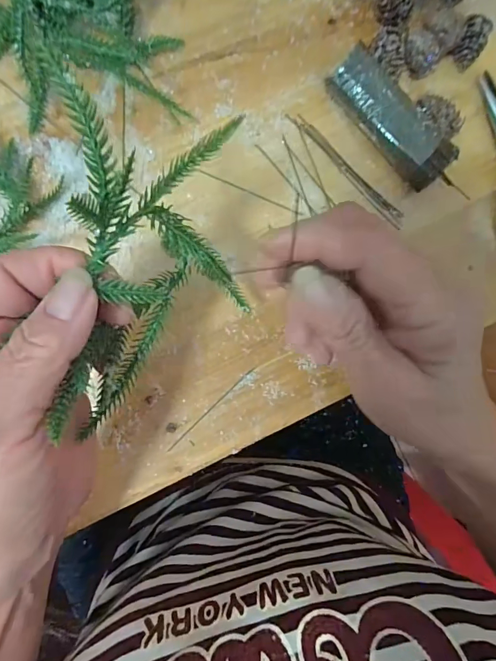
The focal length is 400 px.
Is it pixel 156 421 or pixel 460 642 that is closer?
pixel 460 642

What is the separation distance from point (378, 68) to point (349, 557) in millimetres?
318

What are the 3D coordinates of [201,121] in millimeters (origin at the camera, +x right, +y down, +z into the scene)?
(-33, -150, 283)

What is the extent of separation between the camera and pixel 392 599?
20.6cm

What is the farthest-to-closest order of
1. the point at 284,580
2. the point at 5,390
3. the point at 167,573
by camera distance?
the point at 167,573, the point at 284,580, the point at 5,390

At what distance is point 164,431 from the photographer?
0.278 metres

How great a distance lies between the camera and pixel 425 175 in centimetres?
28.1

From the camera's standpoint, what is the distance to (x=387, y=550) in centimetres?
24.5

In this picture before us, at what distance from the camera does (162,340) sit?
27.8 centimetres

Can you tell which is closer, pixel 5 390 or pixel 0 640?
pixel 5 390

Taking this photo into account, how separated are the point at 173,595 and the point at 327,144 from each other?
0.315 metres

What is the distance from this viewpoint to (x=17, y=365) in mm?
132

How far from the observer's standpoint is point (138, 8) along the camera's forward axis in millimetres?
279

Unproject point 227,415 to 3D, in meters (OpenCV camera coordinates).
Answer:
(-0.014, 0.061, 0.282)

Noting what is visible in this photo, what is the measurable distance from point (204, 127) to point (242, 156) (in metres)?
0.033

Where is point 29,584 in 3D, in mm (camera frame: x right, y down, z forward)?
(-94, 110, 171)

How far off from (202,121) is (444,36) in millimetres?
185

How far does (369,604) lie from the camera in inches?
8.06

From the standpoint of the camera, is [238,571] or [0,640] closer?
[0,640]

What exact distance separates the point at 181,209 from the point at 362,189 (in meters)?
0.135

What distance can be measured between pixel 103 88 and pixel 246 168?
11.2 centimetres

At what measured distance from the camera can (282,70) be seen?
292mm

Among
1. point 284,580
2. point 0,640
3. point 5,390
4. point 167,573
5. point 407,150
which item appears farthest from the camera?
point 407,150
